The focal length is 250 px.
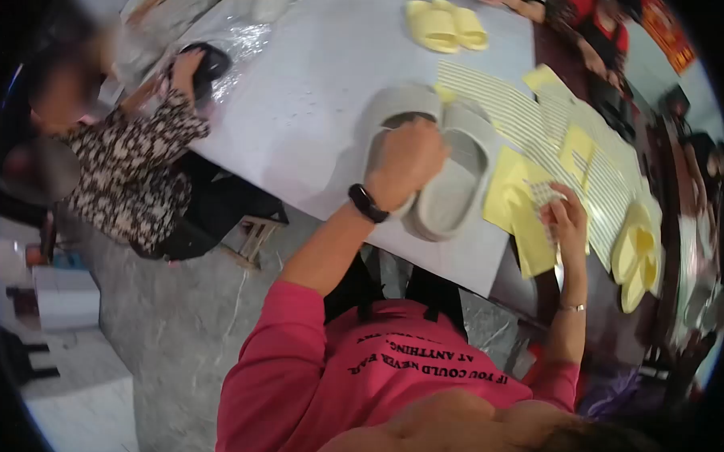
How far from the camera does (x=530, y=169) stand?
36.9 cm

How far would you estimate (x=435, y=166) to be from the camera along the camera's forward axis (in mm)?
319

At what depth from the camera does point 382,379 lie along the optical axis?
8.23 inches

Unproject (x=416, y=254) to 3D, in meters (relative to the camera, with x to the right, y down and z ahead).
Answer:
(0.080, 0.042, 0.354)

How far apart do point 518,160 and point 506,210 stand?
0.352 feet

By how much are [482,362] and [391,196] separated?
24.1 cm

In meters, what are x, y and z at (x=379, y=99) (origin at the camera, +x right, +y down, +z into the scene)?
(0.030, -0.221, 0.390)

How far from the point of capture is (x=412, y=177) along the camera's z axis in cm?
29.5

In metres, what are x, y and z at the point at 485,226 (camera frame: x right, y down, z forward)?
(0.193, 0.001, 0.351)

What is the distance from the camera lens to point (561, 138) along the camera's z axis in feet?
1.271

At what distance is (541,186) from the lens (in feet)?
1.196

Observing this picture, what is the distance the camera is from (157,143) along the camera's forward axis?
0.978 feet

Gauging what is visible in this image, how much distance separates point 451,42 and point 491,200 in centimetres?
37.2

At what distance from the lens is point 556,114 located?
399 mm

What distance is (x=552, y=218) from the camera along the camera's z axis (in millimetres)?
309

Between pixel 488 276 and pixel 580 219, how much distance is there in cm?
17.9

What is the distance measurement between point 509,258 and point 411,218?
7.11 inches
